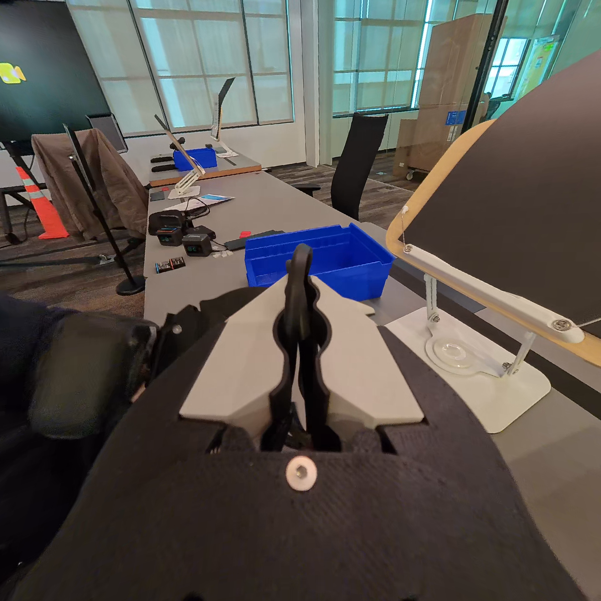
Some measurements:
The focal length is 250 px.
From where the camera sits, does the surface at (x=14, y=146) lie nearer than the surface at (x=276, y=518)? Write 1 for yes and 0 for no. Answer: 0
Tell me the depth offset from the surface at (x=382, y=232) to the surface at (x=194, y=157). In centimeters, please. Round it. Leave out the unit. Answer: 94
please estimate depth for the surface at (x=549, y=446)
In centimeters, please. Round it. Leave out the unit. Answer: 31
